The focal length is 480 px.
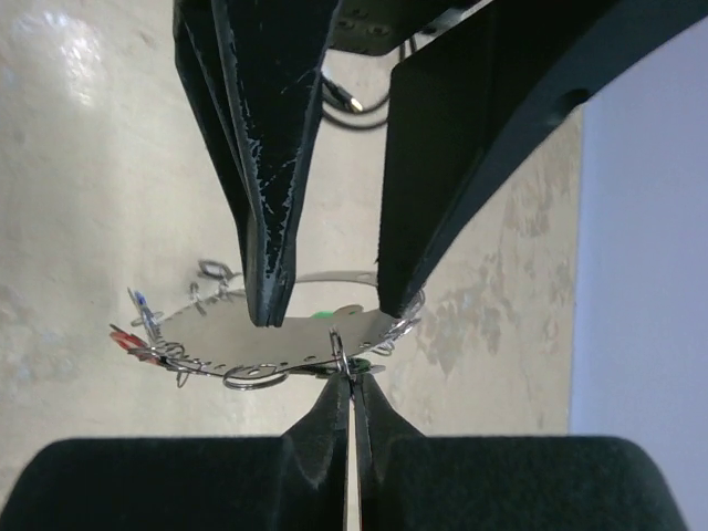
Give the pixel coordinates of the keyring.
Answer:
[235, 339]

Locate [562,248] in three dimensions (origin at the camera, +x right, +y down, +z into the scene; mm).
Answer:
(303, -25, 691)

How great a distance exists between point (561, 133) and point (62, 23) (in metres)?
0.614

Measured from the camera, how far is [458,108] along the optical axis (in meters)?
0.110

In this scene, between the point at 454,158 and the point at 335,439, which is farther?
the point at 454,158

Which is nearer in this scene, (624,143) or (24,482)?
(24,482)

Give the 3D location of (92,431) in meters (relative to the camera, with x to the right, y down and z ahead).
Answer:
(-0.187, 0.119, 0.341)

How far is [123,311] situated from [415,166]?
0.298m

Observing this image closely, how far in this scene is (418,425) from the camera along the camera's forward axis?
0.527 m

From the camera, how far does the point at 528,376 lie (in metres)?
0.645

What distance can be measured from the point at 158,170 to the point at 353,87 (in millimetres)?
206

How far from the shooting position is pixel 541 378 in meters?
0.665

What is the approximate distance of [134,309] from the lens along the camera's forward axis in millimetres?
357

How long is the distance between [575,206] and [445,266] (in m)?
0.294

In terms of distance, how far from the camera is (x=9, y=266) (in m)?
0.313

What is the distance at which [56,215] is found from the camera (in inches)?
12.90

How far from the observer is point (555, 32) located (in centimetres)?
8.4
